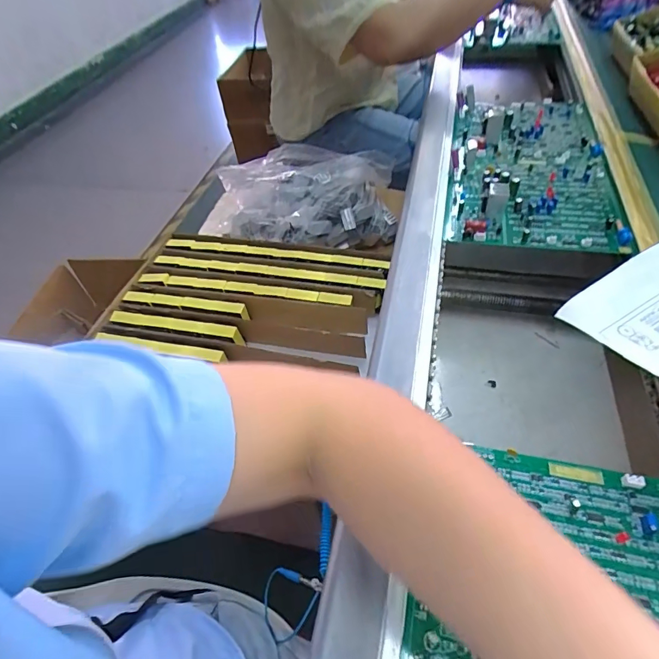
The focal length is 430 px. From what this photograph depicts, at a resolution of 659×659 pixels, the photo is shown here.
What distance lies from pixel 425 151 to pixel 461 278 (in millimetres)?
178

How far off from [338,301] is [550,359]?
0.835 ft

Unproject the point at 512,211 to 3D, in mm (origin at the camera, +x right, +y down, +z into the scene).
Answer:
(208, -135, 485)

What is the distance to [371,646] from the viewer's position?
0.229 metres

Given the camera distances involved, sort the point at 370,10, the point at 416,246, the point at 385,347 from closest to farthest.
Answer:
the point at 385,347
the point at 416,246
the point at 370,10

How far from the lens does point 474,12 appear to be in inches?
28.92

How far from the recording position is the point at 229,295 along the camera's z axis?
1.844 feet

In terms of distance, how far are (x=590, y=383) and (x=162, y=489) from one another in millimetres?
457

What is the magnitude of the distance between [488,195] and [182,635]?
0.512 metres

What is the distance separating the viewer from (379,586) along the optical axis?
0.248m

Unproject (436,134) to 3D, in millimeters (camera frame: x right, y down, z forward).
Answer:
(150, -273, 597)

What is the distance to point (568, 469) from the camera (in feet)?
0.962

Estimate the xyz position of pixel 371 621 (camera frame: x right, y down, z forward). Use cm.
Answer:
(2.3, 16.3, 23.7)

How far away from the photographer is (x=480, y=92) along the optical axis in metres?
1.097

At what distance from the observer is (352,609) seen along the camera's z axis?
0.790ft

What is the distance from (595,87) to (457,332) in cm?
49.5

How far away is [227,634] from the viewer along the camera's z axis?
36.9cm

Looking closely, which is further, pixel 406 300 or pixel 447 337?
pixel 447 337

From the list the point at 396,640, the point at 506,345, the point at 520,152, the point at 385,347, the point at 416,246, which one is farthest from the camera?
the point at 520,152

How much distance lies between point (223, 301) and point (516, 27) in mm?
897

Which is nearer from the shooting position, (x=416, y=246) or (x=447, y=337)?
(x=416, y=246)

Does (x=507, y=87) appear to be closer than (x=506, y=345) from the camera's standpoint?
No

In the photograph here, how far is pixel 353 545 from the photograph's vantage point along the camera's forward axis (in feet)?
0.852
